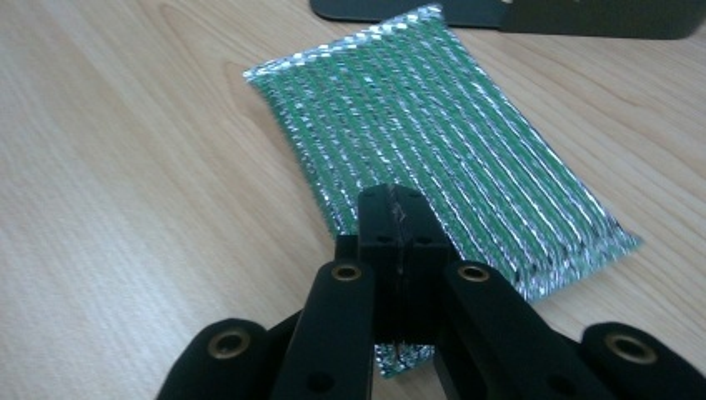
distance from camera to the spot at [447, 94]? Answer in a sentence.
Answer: Looking through the camera, the spot at [447, 94] is about 0.151 metres away.
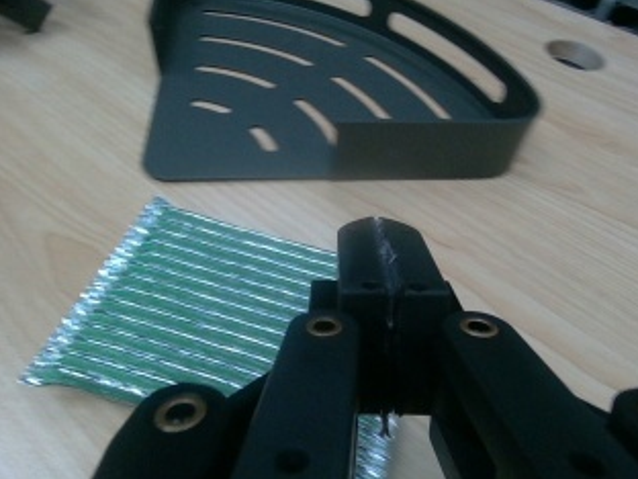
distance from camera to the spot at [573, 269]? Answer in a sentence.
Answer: Looking through the camera, the spot at [573, 269] is about 0.222 metres away.
